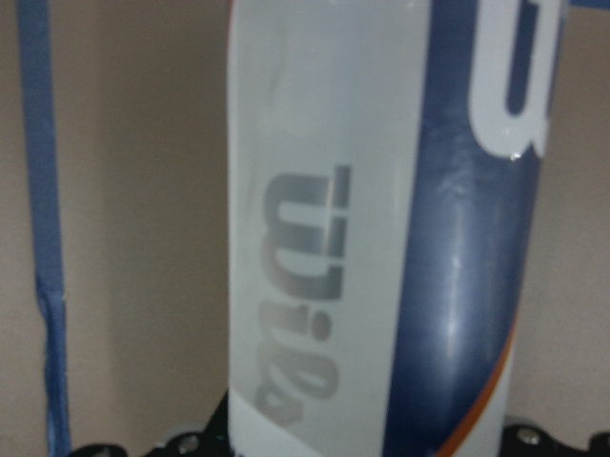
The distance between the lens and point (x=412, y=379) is 9 centimeters.
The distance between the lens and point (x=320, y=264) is 8 centimeters.
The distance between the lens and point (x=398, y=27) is 7 centimeters.
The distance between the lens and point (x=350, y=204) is 8 centimeters.
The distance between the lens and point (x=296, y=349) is 9 centimeters.
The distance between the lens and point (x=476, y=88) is 8 centimeters.
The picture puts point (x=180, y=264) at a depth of 16 centimeters.
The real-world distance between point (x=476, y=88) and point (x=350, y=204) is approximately 3 centimeters.
